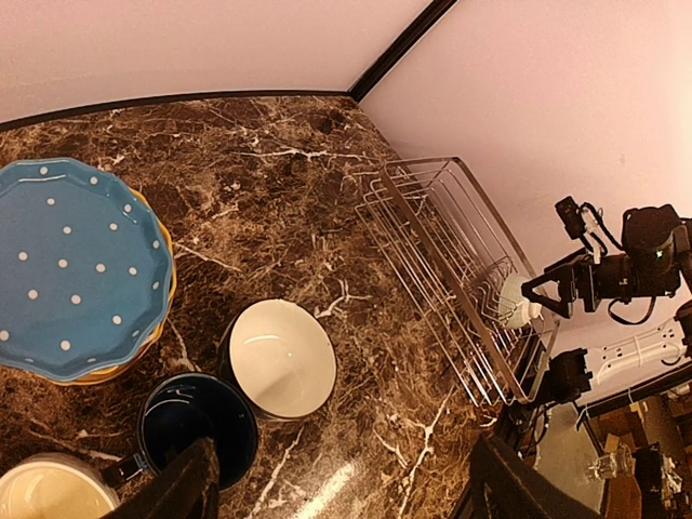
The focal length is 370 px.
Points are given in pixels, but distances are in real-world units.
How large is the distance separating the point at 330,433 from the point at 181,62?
1.712 feet

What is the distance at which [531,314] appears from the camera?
60.5 centimetres

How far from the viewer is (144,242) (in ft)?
0.983

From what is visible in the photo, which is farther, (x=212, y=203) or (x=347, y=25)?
(x=347, y=25)

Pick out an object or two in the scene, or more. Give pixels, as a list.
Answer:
- rack (433, 233)

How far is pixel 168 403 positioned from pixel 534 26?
87.3 cm

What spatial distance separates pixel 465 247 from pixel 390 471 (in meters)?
0.525

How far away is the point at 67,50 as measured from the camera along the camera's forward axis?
0.977ft

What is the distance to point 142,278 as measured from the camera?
0.933 ft

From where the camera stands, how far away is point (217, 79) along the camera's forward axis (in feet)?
1.745

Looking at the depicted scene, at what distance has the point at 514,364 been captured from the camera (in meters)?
0.666

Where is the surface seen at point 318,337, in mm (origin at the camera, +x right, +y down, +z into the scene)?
(-18, 75, 357)

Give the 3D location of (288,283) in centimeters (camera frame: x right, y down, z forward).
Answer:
(-5.9, 2.7, 44.5)

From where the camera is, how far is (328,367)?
0.347 metres

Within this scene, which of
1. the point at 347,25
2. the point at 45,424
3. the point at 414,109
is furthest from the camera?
the point at 414,109

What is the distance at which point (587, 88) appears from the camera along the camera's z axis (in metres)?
0.568

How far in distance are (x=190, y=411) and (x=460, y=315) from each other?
1.622 feet

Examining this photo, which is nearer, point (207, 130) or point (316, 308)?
point (316, 308)
